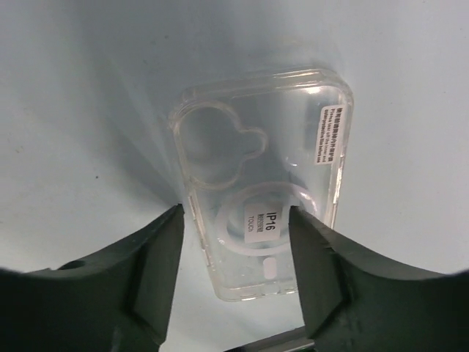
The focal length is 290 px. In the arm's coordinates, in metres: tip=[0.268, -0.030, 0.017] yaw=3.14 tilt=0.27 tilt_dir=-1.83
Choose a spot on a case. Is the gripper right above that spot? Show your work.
Case: pixel (261, 139)
Going straight down, the gripper lands at: (234, 203)
Error right in the image ≈ 0.012 m
Error up in the image ≈ 0.038 m
Image right, in the arm's axes = (cos(yaw), sin(yaw)) = (cos(3.14), sin(3.14)) = (-1.000, 0.002)
Image up, in the arm's axes = (-sin(yaw), cos(yaw)) = (-0.002, -1.000)
Move = error right × image right + error up × image up = 0.012 × (-1.000, 0.002) + 0.038 × (-0.002, -1.000) = (-0.012, -0.038) m
Goal = tip + move = (0.268, -0.030) + (-0.012, -0.038) = (0.256, -0.068) m
Length of the move = √((-0.012)² + (-0.038)²) = 0.040 m
Lined up (within 0.02 m)? 0.040 ≥ 0.02, so no
